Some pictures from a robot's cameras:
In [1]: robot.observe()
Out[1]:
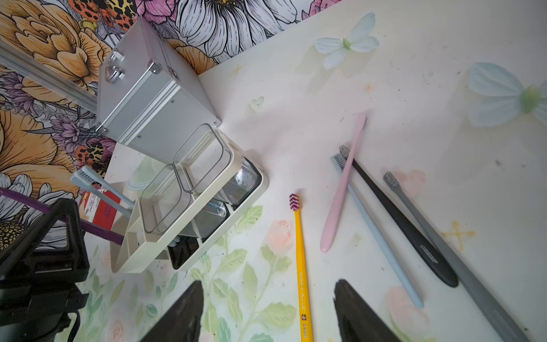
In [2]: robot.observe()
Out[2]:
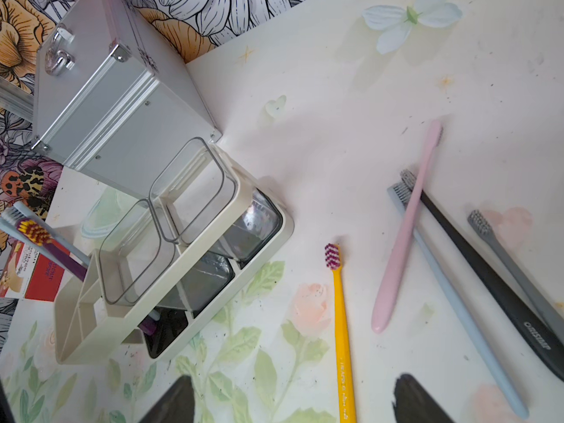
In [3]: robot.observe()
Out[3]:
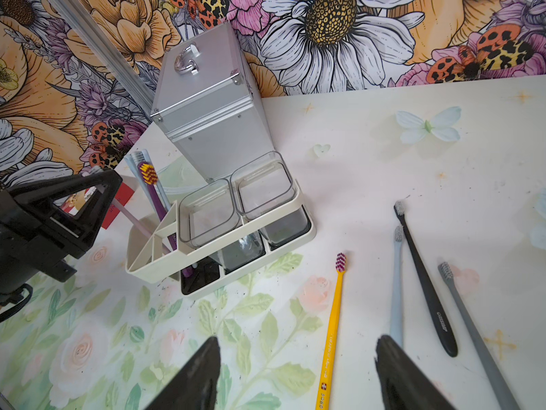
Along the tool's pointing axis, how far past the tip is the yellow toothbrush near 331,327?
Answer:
5.2 inches
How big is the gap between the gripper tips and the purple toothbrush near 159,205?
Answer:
11.0 inches
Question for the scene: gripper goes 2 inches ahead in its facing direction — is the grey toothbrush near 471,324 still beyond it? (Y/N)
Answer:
Y
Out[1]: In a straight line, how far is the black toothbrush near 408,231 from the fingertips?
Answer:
7.7 inches
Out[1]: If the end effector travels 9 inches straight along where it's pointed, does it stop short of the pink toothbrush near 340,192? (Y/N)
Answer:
N
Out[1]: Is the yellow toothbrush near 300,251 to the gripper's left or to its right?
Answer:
right
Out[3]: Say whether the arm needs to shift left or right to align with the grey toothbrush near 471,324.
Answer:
right
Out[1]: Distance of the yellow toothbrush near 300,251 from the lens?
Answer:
10.3 inches
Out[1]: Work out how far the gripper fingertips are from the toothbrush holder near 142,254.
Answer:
9.5 inches
